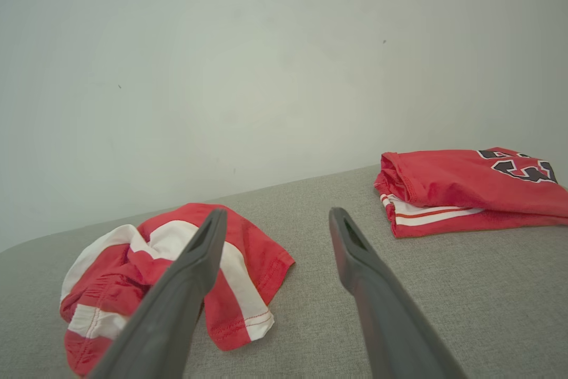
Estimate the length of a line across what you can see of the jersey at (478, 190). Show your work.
True size ≈ 20.0 cm
Endpoints: (380, 195), (562, 187)
Size in pixels = √((562 - 380)² + (195 - 187)²) = 182 px
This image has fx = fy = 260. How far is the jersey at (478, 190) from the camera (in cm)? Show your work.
Depth = focal length · true size / size in pixels = 260 · 20.0 / 182 = 28.6 cm
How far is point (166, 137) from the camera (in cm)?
60.2
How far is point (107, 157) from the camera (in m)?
0.625
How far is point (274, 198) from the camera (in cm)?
42.9
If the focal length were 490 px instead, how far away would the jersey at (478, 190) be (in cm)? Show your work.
Depth = focal length · true size / size in pixels = 490 · 20.0 / 182 = 53.8 cm
